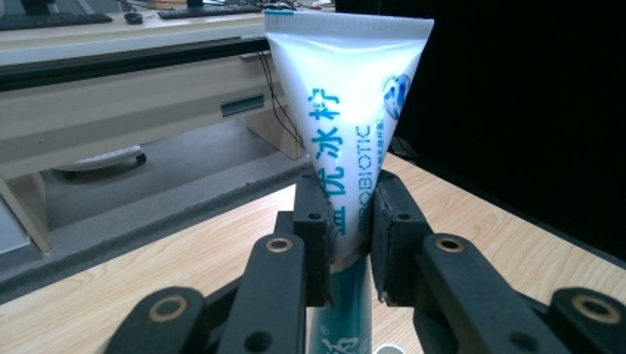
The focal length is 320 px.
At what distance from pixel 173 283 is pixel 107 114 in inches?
42.76

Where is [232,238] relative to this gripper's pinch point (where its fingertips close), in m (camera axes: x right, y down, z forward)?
(-0.118, 0.074, 0.315)

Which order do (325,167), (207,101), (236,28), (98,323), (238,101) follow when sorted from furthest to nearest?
(238,101), (207,101), (236,28), (98,323), (325,167)

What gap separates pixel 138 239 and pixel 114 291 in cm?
111.0

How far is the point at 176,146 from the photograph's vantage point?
6.604 feet

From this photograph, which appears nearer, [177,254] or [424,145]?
[177,254]

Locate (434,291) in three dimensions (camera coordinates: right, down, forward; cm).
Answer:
(2.5, 2.3, 6.5)

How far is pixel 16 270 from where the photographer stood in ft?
3.838

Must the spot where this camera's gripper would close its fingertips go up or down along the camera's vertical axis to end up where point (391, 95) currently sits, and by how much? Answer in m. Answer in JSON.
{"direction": "up", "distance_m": 0.029}

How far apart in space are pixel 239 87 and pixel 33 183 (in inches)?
41.24

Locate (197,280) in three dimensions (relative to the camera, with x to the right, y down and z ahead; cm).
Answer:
(-13.5, 12.0, 37.0)

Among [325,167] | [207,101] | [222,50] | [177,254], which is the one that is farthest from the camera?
[207,101]

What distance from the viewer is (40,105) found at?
106.3 centimetres

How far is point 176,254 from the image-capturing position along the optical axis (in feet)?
1.326

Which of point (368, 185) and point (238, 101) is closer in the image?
point (368, 185)

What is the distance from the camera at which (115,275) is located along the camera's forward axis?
37.8 centimetres

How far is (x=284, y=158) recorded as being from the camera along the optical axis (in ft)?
6.130

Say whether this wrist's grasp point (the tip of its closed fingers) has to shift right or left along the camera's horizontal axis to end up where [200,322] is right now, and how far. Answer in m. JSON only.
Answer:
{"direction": "left", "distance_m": 0.030}

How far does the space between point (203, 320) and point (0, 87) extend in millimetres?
1001

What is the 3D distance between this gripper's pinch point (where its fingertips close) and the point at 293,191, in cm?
40.6

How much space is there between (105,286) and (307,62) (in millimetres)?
398

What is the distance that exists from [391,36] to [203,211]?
4.960 feet

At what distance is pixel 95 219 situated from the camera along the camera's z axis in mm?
1433

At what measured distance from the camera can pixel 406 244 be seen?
7.8cm

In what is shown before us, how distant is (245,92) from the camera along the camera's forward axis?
1.486m

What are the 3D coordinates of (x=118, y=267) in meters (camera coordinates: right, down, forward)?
(-0.236, 0.110, 0.387)

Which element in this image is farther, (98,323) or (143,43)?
(143,43)
